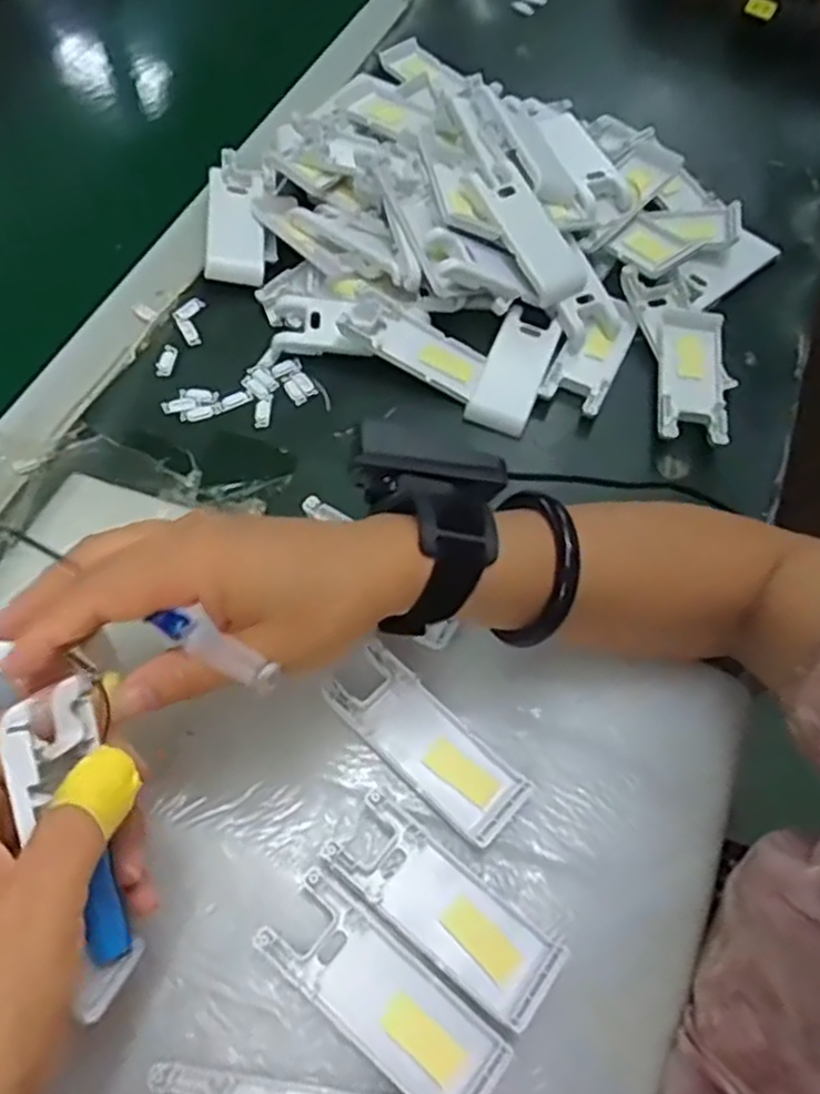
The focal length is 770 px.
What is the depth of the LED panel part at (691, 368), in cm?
48.9
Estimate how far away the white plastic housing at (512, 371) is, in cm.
49.6
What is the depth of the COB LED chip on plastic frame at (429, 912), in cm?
32.8
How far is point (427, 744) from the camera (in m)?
0.359
